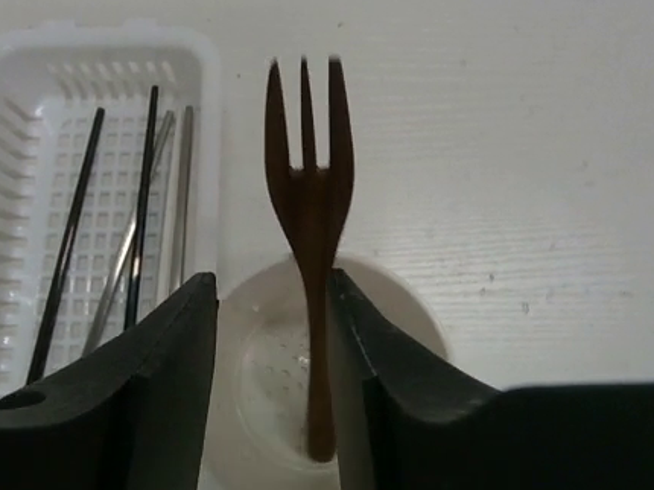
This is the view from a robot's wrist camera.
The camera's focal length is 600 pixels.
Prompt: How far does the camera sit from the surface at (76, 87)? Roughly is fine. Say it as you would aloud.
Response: twenty-six centimetres

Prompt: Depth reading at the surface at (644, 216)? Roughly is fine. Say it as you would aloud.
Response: twenty-seven centimetres

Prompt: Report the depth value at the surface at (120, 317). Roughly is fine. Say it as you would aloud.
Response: twenty-five centimetres

